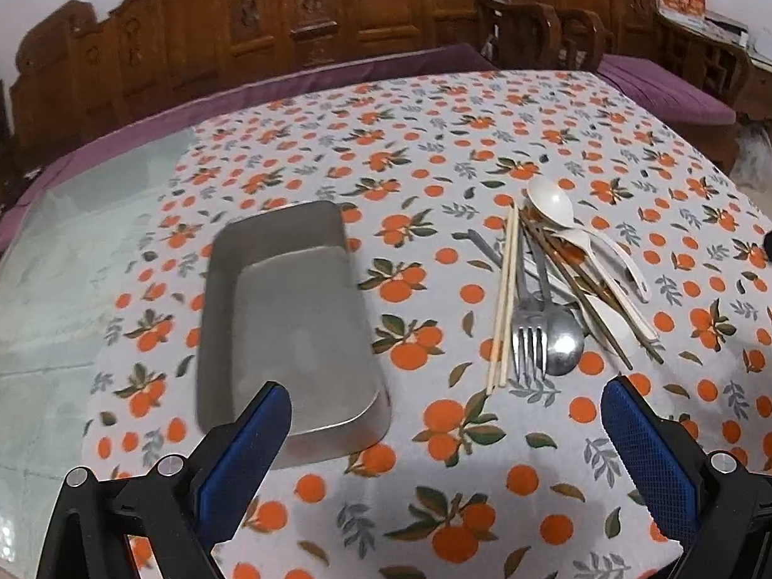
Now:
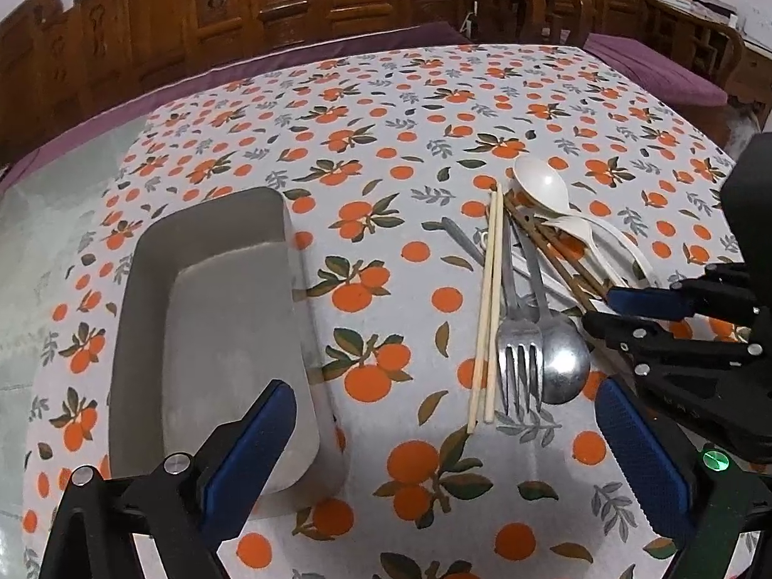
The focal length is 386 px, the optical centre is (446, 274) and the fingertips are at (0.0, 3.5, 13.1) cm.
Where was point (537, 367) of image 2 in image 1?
[542, 347]
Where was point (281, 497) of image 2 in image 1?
[336, 443]
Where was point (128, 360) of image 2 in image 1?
[208, 337]
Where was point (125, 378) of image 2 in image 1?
[207, 351]
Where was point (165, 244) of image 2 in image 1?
[235, 245]
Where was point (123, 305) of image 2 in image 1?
[204, 296]
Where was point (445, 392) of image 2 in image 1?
[469, 363]
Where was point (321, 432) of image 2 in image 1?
[375, 390]
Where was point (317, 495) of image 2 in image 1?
[366, 441]
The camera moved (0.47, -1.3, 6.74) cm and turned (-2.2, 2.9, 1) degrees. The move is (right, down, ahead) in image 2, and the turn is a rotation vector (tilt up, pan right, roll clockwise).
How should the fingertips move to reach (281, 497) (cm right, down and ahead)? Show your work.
Same point in image 1: (336, 443)
Lens distortion: too large to triangulate
Depth ≈ 13.6 cm
Right of the camera ≈ -7.2 cm
Down from the camera ≈ 9.7 cm
From the fingertips = (right, down, depth) - fingertips = (-7.2, 9.7, 13.6) - (0.0, 3.5, 13.1) = (-7.2, 6.2, 0.5) cm
Would the fingertips close on that exact spot? no
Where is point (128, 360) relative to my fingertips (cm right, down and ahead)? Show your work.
Same point in image 1: (208, 337)
Lens distortion: too large to triangulate
Depth ≈ 17.0 cm
Right of the camera ≈ -19.2 cm
Down from the camera ≈ 5.2 cm
From the fingertips = (right, down, depth) - fingertips = (-19.2, 5.2, 17.0) - (0.0, 3.5, 13.1) = (-19.2, 1.7, 3.9) cm
Would the fingertips close on that exact spot? no
